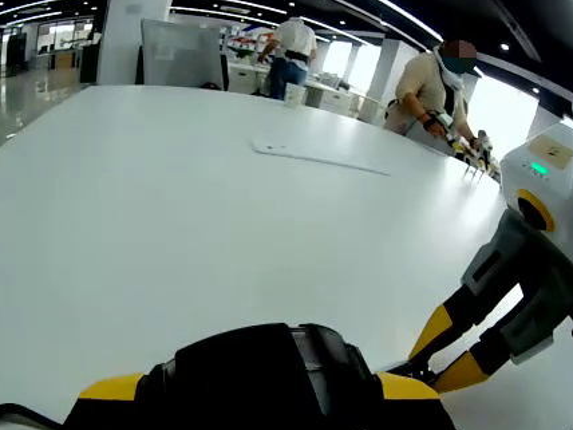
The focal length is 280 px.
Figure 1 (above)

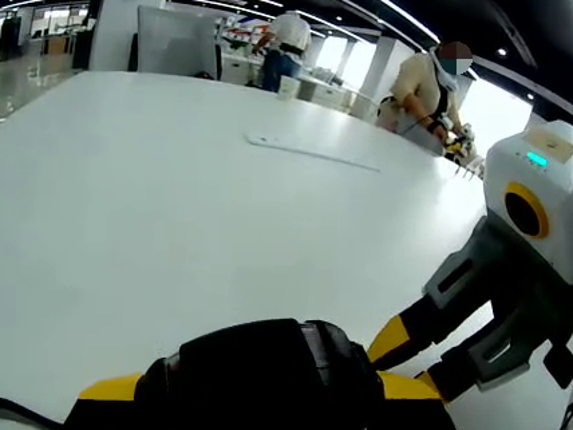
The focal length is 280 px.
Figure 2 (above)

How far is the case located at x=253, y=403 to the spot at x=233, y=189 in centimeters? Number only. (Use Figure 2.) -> 27.1
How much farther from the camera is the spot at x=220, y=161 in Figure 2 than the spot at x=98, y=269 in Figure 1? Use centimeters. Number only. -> 19.1
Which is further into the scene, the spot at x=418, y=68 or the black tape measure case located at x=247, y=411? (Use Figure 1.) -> spot at x=418, y=68
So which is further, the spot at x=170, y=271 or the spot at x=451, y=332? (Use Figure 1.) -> spot at x=170, y=271
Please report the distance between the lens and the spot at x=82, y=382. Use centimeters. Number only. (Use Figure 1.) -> 10.6
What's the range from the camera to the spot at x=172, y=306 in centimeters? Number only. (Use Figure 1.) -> 17.5
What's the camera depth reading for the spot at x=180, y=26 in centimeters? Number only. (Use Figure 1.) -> 91.2
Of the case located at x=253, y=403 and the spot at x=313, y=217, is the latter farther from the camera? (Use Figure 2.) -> Yes
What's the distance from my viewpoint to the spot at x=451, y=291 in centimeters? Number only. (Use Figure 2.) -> 13.7
